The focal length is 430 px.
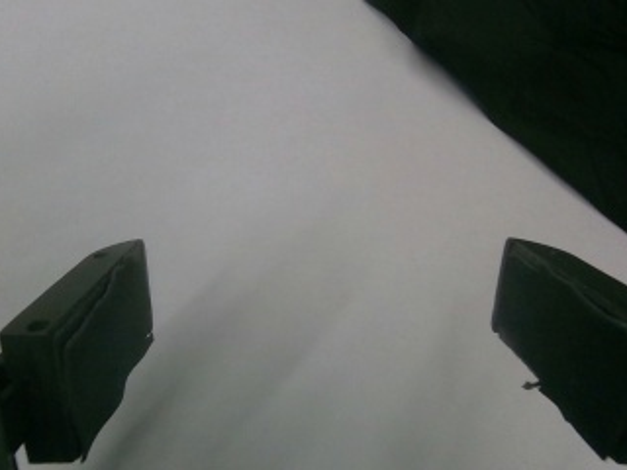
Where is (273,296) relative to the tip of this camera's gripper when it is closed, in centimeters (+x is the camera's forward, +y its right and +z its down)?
(2.8, -1.4, 1.3)

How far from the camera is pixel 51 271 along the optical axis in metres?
0.124

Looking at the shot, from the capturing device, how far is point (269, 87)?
0.607 feet

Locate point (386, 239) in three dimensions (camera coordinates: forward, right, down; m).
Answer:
(0.166, 0.028, 0.002)

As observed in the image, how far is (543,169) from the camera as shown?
0.698 ft

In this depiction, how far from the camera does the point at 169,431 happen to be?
115 mm

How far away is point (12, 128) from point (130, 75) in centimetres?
4.9

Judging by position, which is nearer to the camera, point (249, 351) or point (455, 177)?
point (249, 351)

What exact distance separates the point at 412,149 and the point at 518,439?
0.118 metres

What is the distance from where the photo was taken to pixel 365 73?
207 millimetres

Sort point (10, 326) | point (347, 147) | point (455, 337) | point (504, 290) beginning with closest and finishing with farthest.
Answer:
point (10, 326) < point (504, 290) < point (455, 337) < point (347, 147)

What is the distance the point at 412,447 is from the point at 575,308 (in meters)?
0.078

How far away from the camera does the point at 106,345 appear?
72 mm

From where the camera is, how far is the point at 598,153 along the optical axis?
0.695 ft

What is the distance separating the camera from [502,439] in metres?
0.143

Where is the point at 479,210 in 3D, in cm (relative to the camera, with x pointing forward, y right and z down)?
(18.7, 7.0, -1.0)

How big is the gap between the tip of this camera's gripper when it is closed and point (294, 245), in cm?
4.0

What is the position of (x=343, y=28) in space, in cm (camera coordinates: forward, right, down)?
(21.9, 1.5, -10.6)

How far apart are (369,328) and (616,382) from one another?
8.3cm

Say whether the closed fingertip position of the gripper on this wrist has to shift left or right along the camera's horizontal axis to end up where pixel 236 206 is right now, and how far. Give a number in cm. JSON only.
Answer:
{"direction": "left", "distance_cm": 2.8}

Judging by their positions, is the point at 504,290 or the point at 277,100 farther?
the point at 277,100

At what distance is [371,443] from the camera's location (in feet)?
0.427

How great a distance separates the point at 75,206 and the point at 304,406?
98mm

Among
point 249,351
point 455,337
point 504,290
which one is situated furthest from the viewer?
point 455,337

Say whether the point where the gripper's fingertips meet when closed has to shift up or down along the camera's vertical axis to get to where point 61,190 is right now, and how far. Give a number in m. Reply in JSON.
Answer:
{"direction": "up", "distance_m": 0.022}

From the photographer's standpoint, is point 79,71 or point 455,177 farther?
point 455,177
